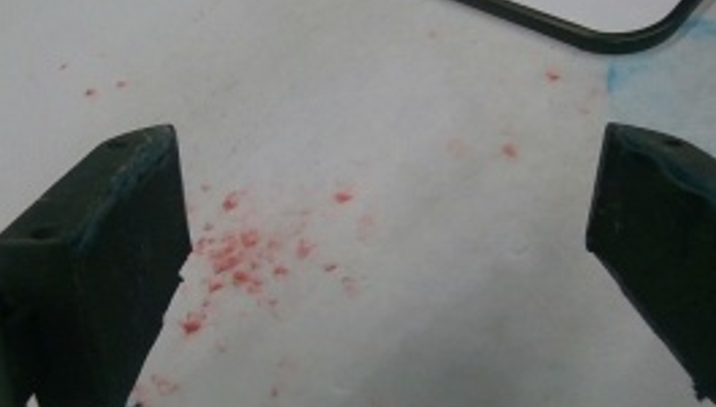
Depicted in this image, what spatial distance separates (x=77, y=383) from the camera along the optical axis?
0.078m

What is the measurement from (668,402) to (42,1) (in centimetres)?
26.9

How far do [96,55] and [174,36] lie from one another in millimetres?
31

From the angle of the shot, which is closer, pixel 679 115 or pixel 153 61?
pixel 679 115

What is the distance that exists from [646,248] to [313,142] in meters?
0.100

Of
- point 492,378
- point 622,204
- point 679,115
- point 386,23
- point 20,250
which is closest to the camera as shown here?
point 20,250

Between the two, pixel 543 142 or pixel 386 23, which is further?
pixel 386 23

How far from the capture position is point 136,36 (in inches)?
8.65

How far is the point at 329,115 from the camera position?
0.175 meters

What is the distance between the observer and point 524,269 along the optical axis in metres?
0.134

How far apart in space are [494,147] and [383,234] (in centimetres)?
3.8

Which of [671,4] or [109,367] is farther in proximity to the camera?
[671,4]

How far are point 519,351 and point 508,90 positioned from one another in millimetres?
76

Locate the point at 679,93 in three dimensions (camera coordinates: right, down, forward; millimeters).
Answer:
(84, -29, 152)

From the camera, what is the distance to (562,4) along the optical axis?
0.175 m

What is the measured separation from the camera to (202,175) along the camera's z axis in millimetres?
172

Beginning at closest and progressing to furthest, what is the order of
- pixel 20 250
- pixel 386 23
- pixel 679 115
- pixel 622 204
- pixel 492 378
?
pixel 20 250, pixel 622 204, pixel 492 378, pixel 679 115, pixel 386 23

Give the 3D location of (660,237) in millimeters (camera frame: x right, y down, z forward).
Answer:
(47, 5, 91)

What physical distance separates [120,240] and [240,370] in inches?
2.41

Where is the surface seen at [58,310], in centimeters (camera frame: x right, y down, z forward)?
(-3.8, 1.4, 7.4)

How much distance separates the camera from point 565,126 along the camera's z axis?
15.4 centimetres

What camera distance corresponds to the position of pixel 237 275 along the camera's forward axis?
0.150 meters

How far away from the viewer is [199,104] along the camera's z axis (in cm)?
19.0
